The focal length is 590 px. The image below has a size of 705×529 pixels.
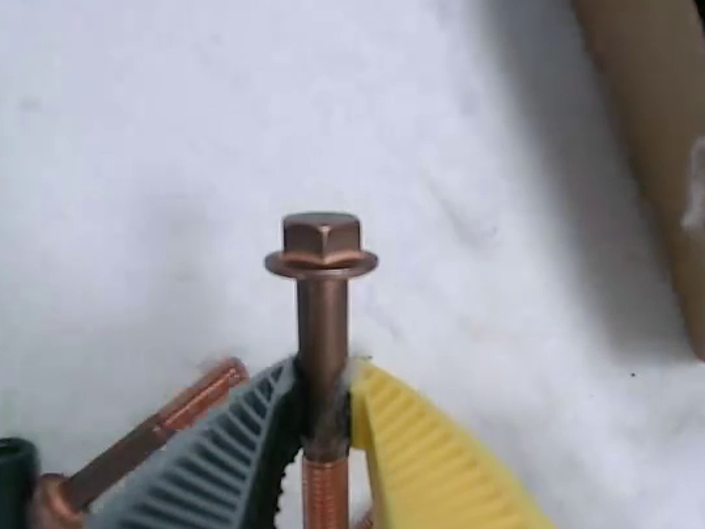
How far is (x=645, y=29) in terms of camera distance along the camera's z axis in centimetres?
12.8

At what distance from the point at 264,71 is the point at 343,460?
9.7 cm

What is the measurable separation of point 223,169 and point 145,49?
0.116 feet

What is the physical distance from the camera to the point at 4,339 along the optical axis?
0.521 ft

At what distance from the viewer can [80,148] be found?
154 millimetres

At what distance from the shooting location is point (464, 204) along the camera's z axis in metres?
0.16

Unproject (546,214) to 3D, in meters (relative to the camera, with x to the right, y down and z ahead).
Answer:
(0.052, -0.013, 0.159)

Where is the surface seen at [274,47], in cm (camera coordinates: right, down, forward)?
(-2.0, -5.5, 15.2)

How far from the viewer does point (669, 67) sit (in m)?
0.12

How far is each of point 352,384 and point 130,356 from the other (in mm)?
71

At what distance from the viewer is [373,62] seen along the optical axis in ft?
0.50

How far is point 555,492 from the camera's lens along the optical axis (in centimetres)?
17.0

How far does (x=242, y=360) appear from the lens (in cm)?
16.2

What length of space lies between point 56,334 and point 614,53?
0.520 ft

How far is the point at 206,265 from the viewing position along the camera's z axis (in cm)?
15.8

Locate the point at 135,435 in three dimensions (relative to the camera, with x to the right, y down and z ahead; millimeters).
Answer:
(-59, 46, 160)

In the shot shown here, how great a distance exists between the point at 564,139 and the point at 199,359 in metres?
0.11

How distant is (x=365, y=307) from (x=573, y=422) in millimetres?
67
